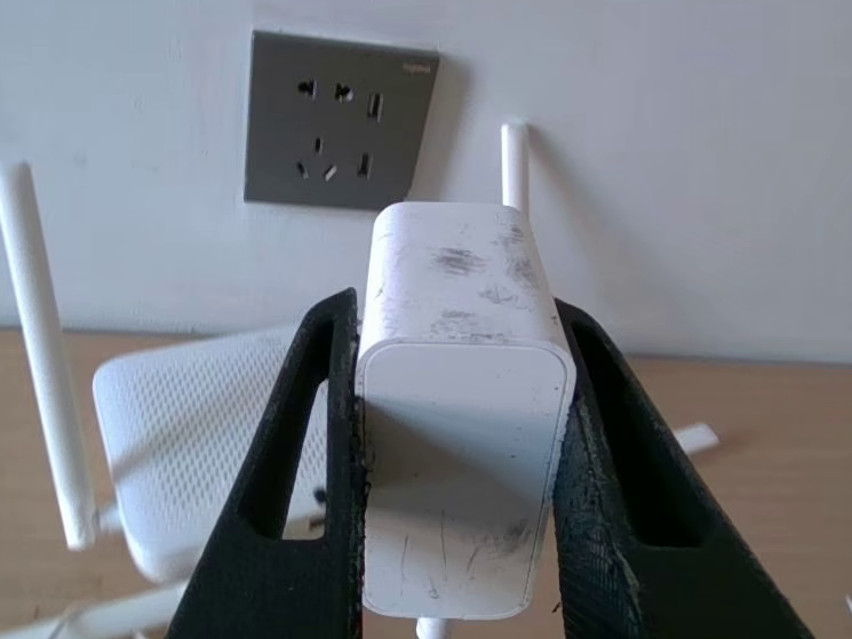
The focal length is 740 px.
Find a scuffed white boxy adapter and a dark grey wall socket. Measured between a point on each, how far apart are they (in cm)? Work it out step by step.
Scuffed white boxy adapter: at (468, 374), depth: about 9.9 cm
Dark grey wall socket: at (341, 92), depth: about 35.4 cm
Difference across the image: about 13.1 cm
Depth difference = 35.4 - 9.9 = 25.5 cm
Total distance = sqrt(difference across the image^2 + depth difference^2) = sqrt(13.1^2 + 25.5^2) = 28.7 cm
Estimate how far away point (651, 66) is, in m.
0.368
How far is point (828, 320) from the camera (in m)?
0.506
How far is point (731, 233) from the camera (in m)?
0.448
